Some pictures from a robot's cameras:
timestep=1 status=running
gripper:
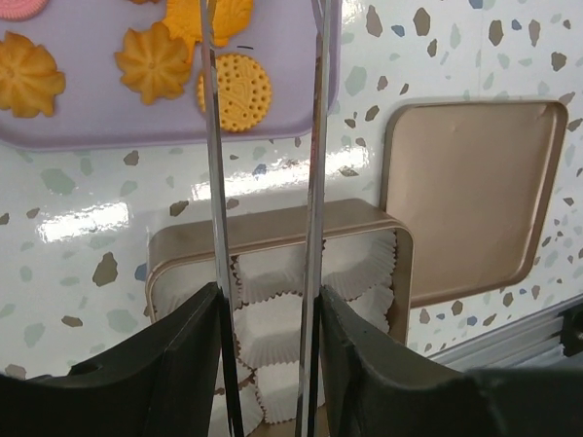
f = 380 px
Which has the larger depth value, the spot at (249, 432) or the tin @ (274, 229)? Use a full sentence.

Between the spot at (249, 432) and the tin @ (274, 229), the object deeper in the scene is the spot at (249, 432).

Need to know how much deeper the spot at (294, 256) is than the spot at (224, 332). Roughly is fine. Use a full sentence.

Seen from the camera, the spot at (294, 256) lies further off than the spot at (224, 332) by about 172 millimeters.

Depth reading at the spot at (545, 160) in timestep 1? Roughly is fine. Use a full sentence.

The distance from the camera to the spot at (545, 160) in timestep 1 is 365 millimeters.

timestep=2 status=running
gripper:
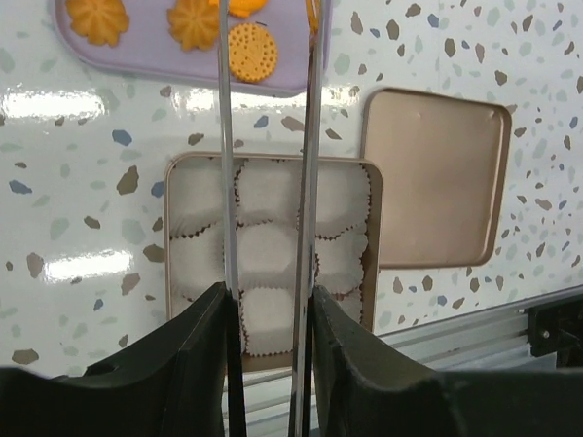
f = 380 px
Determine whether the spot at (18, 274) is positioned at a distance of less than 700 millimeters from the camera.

Yes.

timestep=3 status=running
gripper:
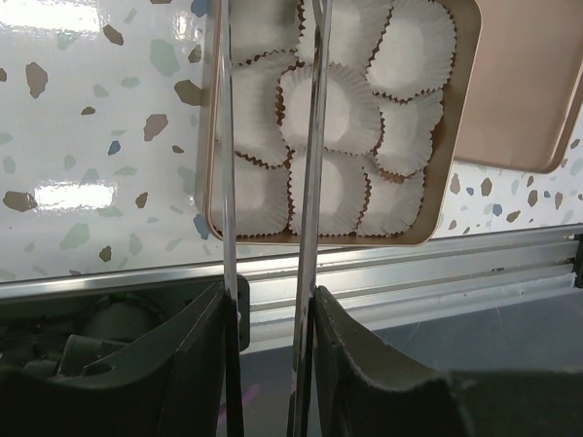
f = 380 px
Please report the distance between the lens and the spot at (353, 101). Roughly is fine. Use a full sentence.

The camera depth at the spot at (353, 101) is 297 millimeters.

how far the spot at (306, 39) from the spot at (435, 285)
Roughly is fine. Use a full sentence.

The segment joining the spot at (306, 39) and the spot at (435, 285) has a length of 273 millimeters.

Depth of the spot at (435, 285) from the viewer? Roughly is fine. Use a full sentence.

The spot at (435, 285) sits 394 millimeters from the camera.

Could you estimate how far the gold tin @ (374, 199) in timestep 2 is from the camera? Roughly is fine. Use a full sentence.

The estimated depth of the gold tin @ (374, 199) in timestep 2 from the camera is 351 millimeters.

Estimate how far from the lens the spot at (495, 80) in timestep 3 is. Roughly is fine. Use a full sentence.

Looking through the camera, the spot at (495, 80) in timestep 3 is about 351 millimeters away.

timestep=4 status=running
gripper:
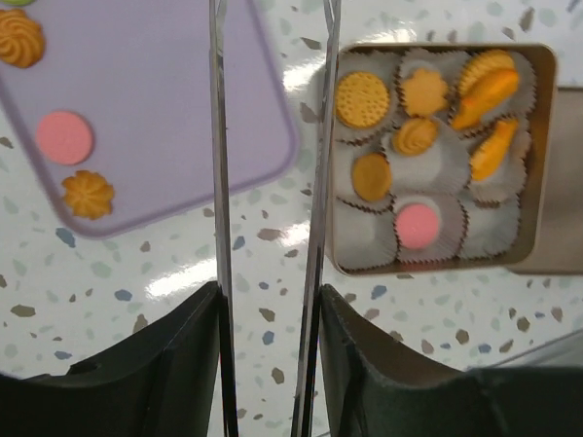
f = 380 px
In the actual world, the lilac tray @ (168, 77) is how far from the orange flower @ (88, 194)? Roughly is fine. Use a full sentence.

The straight-line distance between the lilac tray @ (168, 77) and the orange flower @ (88, 194) is 120 millimeters.

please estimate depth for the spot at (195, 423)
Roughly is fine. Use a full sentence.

Seen from the camera, the spot at (195, 423) lies at a depth of 98 millimeters.

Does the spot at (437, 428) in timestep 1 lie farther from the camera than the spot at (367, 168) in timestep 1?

No.

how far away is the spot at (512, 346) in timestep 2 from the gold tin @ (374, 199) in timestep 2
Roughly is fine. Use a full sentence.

Taking depth into account, the gold tin @ (374, 199) in timestep 2 and the spot at (512, 346) in timestep 2 are 319 millimeters apart.

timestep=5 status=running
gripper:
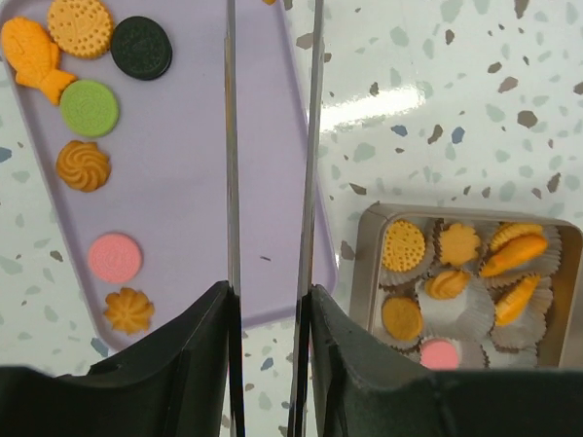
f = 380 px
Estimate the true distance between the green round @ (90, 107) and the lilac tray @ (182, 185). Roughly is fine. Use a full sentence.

The distance from the green round @ (90, 107) to the lilac tray @ (182, 185) is 94 millimeters.

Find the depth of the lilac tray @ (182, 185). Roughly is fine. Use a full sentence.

Along the camera's viewing axis, the lilac tray @ (182, 185) is 327 millimeters out.

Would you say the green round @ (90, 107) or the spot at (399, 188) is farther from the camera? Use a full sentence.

Of the green round @ (90, 107) and the spot at (399, 188), the one sitting further away is the spot at (399, 188).

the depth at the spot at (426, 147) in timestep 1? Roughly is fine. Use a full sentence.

Measured from the camera, the spot at (426, 147) in timestep 1 is 315 millimeters away.

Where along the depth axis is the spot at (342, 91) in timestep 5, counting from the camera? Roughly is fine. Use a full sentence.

The distance between the lens and the spot at (342, 91) in timestep 5 is 335 millimeters.

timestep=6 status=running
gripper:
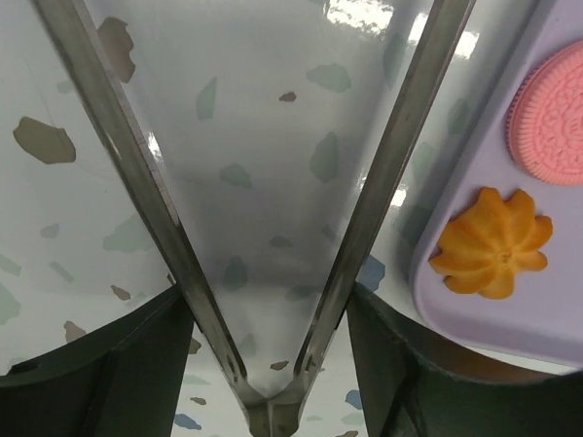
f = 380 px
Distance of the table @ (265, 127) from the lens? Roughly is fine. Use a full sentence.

The depth of the table @ (265, 127) is 122 millimeters.

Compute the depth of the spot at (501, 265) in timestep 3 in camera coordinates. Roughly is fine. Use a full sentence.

Along the camera's viewing axis, the spot at (501, 265) in timestep 3 is 420 millimeters out.

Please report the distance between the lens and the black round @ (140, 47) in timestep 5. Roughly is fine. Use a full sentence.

By my estimate, the black round @ (140, 47) in timestep 5 is 298 millimeters from the camera.

